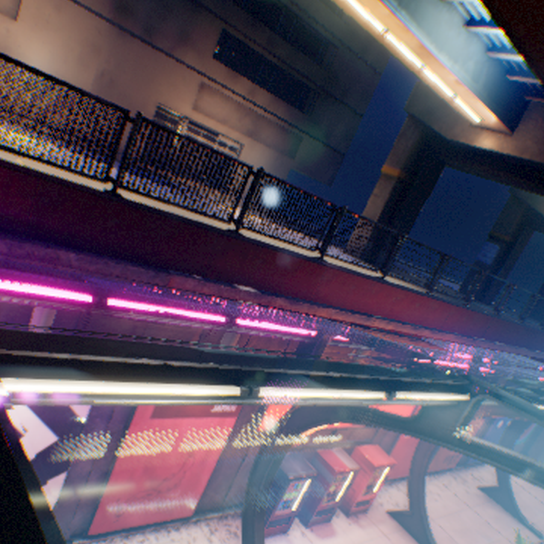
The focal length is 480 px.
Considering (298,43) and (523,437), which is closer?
(523,437)

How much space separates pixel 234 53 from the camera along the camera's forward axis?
30.8 m

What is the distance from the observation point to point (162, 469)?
10.0 meters

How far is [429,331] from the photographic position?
46.4ft

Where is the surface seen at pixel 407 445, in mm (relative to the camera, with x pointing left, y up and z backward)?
(-4854, -6288, -16803)

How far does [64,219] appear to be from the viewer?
707 centimetres

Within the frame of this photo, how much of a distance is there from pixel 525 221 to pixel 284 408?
99.0 feet

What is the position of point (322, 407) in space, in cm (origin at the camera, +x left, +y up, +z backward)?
(-101, -276, -949)

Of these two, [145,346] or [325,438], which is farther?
[325,438]

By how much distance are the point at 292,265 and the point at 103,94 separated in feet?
68.6

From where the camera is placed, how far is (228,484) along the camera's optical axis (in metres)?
11.9

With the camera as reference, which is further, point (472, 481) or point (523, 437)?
point (523, 437)

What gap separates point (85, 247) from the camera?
7400mm

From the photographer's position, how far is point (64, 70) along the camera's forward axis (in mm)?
25090

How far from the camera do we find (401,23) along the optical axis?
50.5ft

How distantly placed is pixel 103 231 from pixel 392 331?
829 centimetres

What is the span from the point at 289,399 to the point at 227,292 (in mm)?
4294

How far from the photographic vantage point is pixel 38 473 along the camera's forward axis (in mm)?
1788

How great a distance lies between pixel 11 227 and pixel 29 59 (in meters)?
21.2

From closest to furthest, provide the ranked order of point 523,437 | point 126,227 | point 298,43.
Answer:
point 126,227, point 523,437, point 298,43

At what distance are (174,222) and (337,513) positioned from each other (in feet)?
36.0

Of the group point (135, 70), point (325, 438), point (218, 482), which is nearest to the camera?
point (218, 482)

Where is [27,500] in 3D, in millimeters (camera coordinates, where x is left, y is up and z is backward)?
(869, -818, -1631)
